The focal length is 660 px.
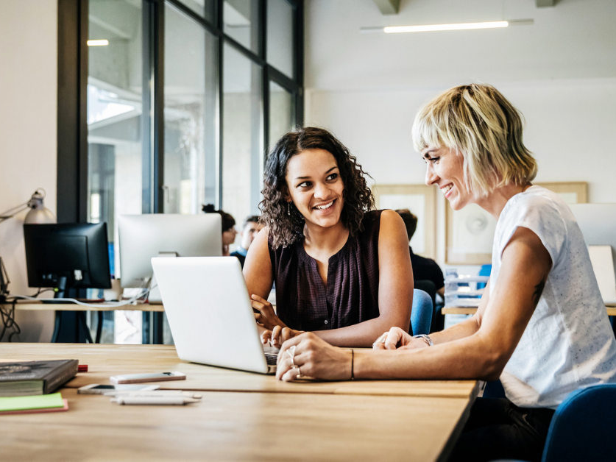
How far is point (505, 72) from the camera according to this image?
710 cm

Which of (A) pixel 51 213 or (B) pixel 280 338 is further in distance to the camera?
(A) pixel 51 213

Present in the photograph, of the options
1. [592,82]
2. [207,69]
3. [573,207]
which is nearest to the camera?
[573,207]

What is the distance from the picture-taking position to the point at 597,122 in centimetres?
711

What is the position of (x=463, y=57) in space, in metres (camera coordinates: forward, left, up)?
(7.21, -1.69, 1.88)

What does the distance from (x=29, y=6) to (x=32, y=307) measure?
5.35ft

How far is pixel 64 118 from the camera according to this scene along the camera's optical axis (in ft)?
12.6

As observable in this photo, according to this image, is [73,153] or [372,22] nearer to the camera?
[73,153]

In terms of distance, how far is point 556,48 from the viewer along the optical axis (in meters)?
7.00

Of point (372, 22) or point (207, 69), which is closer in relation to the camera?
point (207, 69)

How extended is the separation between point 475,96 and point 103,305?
7.87 feet

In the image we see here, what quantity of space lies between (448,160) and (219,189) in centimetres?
452

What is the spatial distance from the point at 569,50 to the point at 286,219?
6019 mm

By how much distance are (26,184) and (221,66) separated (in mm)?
2586

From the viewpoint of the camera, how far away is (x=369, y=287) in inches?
74.3

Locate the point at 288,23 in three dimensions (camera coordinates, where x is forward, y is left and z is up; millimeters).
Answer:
(7539, 218, 2357)

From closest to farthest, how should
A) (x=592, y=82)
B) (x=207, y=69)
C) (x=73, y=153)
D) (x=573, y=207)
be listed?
1. (x=573, y=207)
2. (x=73, y=153)
3. (x=207, y=69)
4. (x=592, y=82)

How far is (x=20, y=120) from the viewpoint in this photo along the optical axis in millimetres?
3513

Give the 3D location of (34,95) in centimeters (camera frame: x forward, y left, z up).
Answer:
(362, 149, 74)

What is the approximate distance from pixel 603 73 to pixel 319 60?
306cm

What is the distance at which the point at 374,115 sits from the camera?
7.64 meters

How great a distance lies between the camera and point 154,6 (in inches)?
184

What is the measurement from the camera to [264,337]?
5.47ft
